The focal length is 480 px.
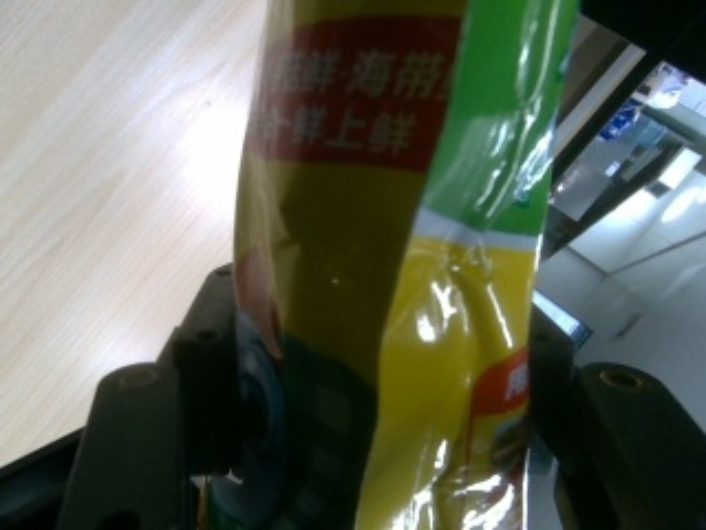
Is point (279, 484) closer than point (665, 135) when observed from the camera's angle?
Yes

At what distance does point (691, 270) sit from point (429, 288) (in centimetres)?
382.7

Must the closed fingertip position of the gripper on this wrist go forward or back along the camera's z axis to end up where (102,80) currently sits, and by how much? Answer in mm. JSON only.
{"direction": "forward", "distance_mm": 109}

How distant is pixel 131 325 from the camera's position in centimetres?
40.8

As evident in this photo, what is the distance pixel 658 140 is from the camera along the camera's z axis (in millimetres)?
2637

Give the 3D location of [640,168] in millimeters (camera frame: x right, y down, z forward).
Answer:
(1505, -506, 2671)

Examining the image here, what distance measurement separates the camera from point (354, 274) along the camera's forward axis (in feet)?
0.200

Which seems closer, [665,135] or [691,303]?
[665,135]

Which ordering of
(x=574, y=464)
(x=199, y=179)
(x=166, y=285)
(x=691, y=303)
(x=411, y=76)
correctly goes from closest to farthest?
(x=411, y=76) → (x=574, y=464) → (x=199, y=179) → (x=166, y=285) → (x=691, y=303)

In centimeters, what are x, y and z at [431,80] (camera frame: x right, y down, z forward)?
(0.9, -2.1, 5.5)

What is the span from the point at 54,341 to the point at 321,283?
1.146 feet

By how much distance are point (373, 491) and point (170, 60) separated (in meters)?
0.251

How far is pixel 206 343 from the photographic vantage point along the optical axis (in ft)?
0.252

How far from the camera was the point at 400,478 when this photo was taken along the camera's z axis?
0.068 meters

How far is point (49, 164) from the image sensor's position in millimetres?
229

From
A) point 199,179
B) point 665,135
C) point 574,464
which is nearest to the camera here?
point 574,464

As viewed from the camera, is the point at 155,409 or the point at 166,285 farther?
the point at 166,285

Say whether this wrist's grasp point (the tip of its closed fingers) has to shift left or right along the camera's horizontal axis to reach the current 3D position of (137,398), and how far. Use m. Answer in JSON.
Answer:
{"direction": "left", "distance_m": 0.028}

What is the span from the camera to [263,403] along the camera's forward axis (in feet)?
0.239

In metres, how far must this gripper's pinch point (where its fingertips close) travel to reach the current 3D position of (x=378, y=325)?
0.052

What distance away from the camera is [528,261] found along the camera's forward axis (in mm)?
69

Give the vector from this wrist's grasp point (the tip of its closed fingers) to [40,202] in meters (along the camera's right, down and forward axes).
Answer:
(-0.164, -0.040, 0.127)

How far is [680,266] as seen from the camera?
3310 mm

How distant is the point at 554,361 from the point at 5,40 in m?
0.218

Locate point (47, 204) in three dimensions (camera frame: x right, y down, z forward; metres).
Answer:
(-0.165, -0.033, 0.244)

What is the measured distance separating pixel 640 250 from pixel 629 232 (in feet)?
0.465
